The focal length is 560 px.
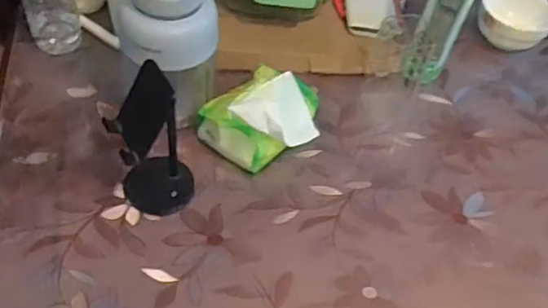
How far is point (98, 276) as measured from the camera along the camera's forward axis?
582mm

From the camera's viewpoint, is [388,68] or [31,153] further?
[388,68]

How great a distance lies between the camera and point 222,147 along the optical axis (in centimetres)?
68.0

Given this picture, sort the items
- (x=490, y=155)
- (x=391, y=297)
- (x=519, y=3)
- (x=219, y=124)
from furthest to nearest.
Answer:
(x=519, y=3)
(x=490, y=155)
(x=219, y=124)
(x=391, y=297)

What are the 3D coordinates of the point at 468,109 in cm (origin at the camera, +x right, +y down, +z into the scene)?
(27.5, -6.3, 79.3)

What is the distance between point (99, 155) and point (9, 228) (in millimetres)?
131

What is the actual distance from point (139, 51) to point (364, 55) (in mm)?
337

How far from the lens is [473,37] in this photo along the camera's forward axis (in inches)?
35.62

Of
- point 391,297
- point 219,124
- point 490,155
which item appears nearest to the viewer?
point 391,297

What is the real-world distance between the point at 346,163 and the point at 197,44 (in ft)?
0.78

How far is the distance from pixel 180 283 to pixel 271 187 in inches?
6.42

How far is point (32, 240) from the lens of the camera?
1.955ft

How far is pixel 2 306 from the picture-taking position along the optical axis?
1.813ft

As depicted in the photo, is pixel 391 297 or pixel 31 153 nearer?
pixel 391 297

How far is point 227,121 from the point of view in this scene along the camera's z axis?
657mm

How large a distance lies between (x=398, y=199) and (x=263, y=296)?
0.21 meters

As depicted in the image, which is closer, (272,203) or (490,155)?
(272,203)

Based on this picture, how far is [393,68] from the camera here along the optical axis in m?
0.80

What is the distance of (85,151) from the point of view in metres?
0.68

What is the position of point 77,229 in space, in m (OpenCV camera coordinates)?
(-0.215, 0.082, 0.614)

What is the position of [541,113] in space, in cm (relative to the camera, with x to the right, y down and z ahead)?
(38.0, -5.7, 80.0)

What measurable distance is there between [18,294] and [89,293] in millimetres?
69

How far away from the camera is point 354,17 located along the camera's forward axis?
2.794 feet
